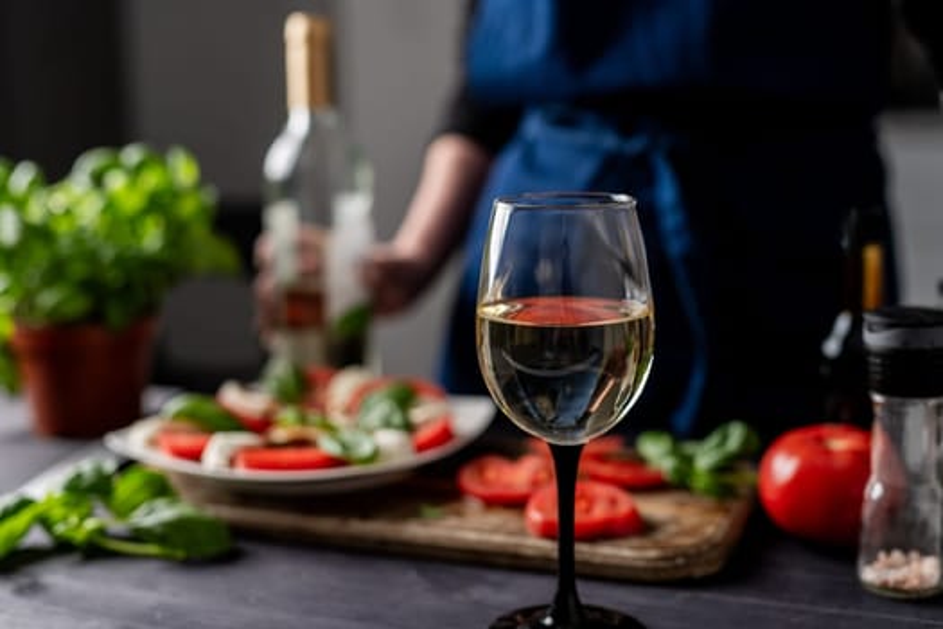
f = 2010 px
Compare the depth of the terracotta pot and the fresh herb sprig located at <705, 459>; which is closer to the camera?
the fresh herb sprig
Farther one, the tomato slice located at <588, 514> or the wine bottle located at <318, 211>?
the wine bottle
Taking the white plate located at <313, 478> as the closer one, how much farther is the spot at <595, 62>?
1.2 feet
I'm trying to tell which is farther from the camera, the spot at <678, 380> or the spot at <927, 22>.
the spot at <678, 380>
